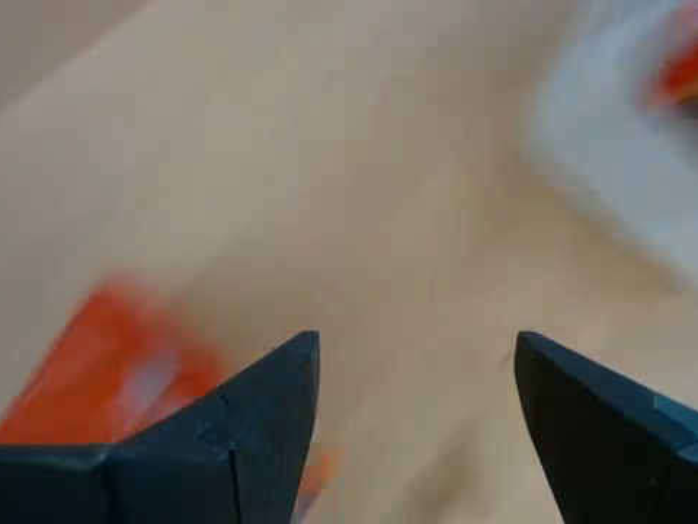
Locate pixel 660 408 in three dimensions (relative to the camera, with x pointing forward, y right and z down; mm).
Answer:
(67, 46, 22)

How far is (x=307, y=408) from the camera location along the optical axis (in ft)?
0.303

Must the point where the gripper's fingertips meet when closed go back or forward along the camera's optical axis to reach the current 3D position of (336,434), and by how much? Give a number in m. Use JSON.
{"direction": "forward", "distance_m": 0.109}

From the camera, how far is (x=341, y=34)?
0.233 m

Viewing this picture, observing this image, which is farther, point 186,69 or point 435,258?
point 435,258

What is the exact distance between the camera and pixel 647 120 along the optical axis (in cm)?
29.6

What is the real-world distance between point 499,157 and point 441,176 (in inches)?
1.55

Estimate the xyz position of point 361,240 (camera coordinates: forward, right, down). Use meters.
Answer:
(0.229, 0.006, -0.010)

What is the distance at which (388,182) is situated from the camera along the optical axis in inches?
9.26

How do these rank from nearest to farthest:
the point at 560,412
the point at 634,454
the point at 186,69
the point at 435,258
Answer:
the point at 634,454, the point at 560,412, the point at 186,69, the point at 435,258

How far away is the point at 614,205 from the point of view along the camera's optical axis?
0.922 ft

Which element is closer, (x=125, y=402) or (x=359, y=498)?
(x=125, y=402)

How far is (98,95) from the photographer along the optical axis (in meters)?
0.197

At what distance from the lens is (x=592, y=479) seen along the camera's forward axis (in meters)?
0.072

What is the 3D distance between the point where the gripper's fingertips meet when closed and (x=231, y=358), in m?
0.119

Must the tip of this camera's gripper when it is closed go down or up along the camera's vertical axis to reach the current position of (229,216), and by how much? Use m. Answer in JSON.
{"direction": "up", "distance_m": 0.040}

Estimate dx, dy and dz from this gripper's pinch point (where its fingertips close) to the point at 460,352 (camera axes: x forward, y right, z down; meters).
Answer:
(0.132, 0.042, 0.027)

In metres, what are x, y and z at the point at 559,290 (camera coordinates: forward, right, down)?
(0.264, 0.121, 0.016)

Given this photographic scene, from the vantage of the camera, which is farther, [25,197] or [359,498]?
[359,498]

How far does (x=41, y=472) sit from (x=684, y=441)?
0.069 metres

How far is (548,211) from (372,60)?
0.129m

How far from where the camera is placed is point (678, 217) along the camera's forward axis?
0.976 feet

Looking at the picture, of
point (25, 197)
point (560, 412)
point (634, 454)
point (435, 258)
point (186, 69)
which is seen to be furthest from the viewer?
point (435, 258)

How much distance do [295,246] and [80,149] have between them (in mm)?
95

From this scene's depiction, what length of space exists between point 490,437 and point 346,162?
0.160 meters

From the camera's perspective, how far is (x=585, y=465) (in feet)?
0.245

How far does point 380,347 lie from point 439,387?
0.128 ft
